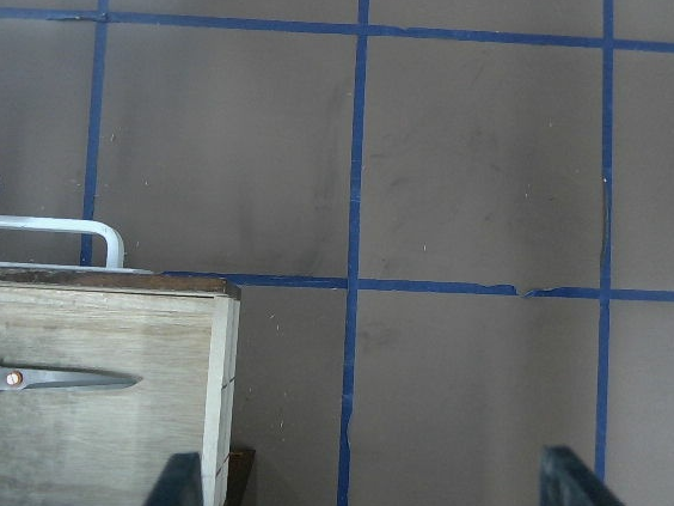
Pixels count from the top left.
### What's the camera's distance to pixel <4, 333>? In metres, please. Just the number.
0.376

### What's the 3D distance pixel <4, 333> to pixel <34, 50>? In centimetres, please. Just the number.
27.9

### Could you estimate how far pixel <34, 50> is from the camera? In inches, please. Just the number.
19.9

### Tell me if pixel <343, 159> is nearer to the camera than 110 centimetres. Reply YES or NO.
YES

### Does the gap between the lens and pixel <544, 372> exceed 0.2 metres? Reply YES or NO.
YES

